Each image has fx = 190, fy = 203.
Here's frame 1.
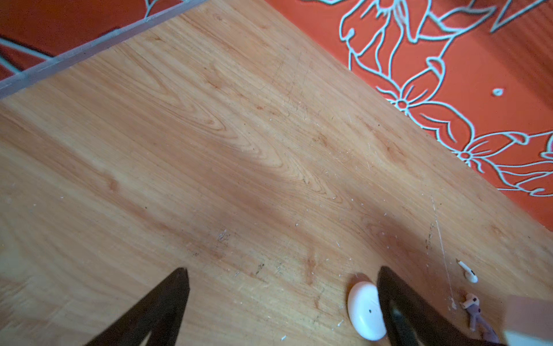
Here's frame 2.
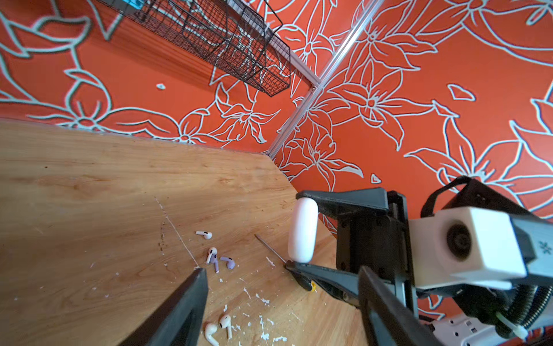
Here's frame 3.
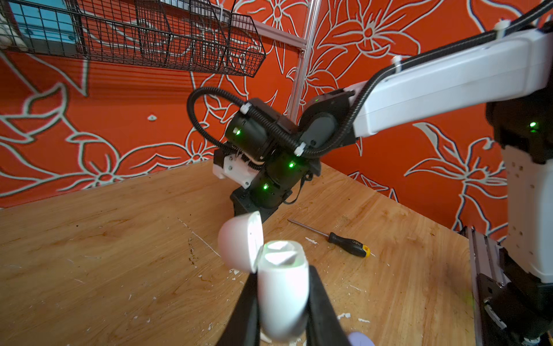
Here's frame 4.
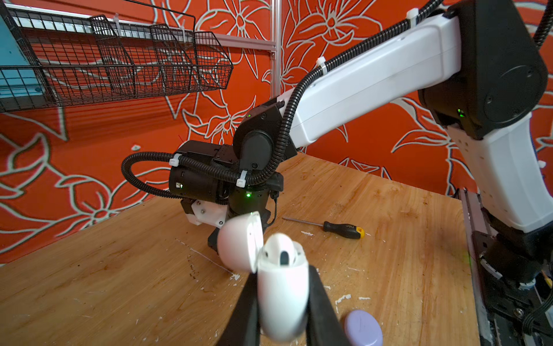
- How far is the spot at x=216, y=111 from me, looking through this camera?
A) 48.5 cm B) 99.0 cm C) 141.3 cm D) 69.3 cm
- D
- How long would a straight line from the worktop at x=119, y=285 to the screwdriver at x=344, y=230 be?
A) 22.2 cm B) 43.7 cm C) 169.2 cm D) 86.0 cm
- B
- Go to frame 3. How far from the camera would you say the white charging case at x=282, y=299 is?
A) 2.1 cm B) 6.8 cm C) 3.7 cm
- B
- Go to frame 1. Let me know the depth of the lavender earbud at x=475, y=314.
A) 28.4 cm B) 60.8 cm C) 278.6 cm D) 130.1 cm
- A
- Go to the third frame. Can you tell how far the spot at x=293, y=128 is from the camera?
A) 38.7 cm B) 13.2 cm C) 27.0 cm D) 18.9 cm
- C
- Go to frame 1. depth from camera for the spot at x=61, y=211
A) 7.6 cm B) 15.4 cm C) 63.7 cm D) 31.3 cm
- B
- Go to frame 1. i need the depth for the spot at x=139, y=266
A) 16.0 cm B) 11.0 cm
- A
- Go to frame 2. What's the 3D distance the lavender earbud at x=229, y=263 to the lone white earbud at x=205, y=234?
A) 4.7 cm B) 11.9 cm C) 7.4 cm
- C
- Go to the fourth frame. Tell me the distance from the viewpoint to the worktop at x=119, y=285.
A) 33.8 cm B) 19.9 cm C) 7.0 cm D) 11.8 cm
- A
